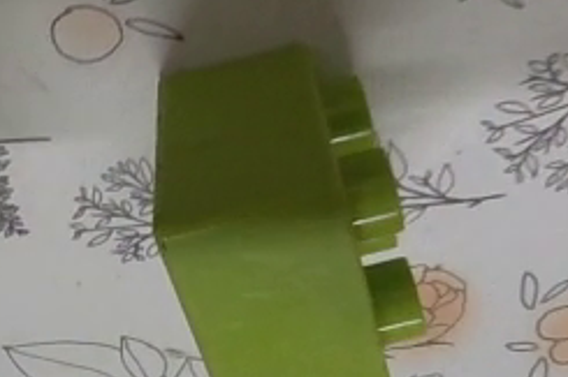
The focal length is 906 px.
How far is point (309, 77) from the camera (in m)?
0.106
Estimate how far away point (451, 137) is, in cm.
12.3
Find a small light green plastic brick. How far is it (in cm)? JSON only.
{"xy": [263, 237], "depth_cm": 8.9}
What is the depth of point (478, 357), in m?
0.145
